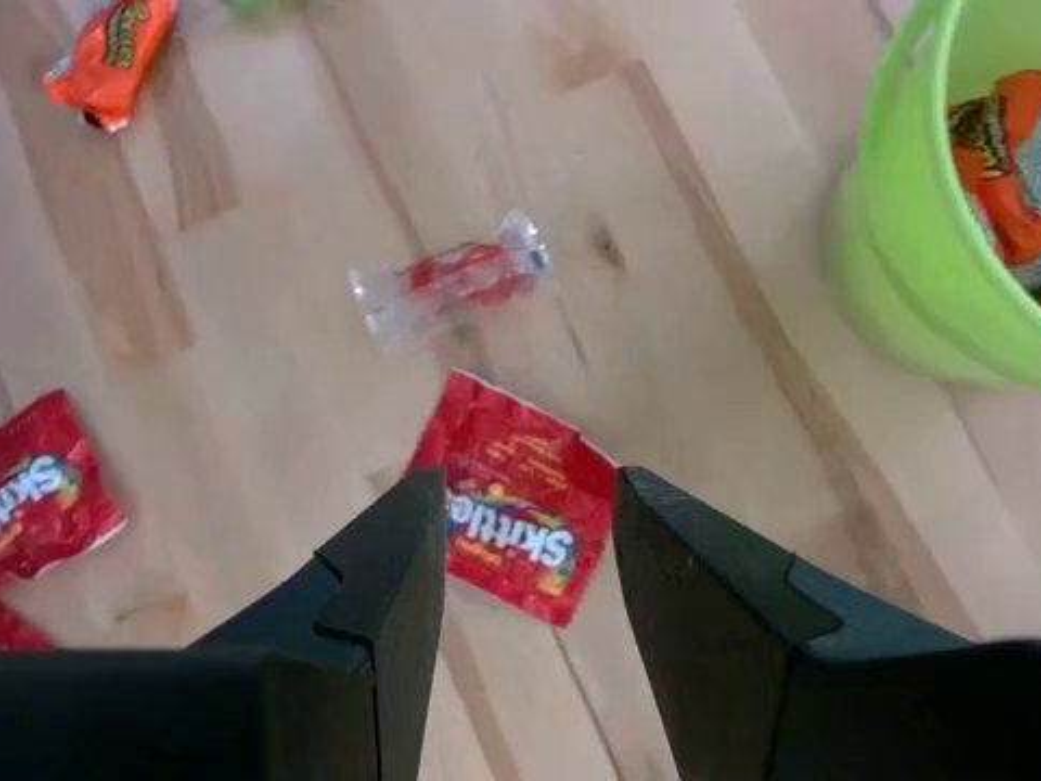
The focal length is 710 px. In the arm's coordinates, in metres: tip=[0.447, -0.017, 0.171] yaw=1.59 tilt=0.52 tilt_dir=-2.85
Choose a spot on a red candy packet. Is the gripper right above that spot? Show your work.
Red candy packet: at (530, 476)
Spot straight below the gripper: (574, 494)
Error right in the picture: about -0.017 m
Error up in the picture: about 0.007 m
Picture right, in the arm's axes = (cos(yaw), sin(yaw)) = (cos(1.59), sin(1.59)) = (-0.019, 1.000)
Picture up, in the arm's axes = (-sin(yaw), cos(yaw)) = (-1.000, -0.019)
Move = error right * picture right + error up * picture up = -0.017 * (-0.019, 1.000) + 0.007 * (-1.000, -0.019) = (-0.007, -0.017) m
Goal = tip + move = (0.447, -0.017) + (-0.007, -0.017) = (0.440, -0.034) m
Length of the move = sqrt((-0.007)^2 + (-0.017)^2) = 0.018 m
Lined up (within 0.02 m)? 0.018 < 0.02, so yes
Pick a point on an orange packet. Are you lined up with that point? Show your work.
Orange packet: at (96, 79)
Spot straight below the gripper: (574, 494)
Error right in the picture: about -0.199 m
Error up in the picture: about 0.174 m
Picture right, in the arm's axes = (cos(yaw), sin(yaw)) = (cos(1.59), sin(1.59)) = (-0.019, 1.000)
Picture up, in the arm's axes = (-sin(yaw), cos(yaw)) = (-1.000, -0.019)
Move = error right * picture right + error up * picture up = -0.199 * (-0.019, 1.000) + 0.174 * (-1.000, -0.019) = (-0.170, -0.202) m
Goal = tip + move = (0.447, -0.017) + (-0.170, -0.202) = (0.277, -0.219) m
Length of the move = sqrt((-0.170)^2 + (-0.202)^2) = 0.264 m
Lined up (within 0.02 m)? 0.264 >= 0.02, so no
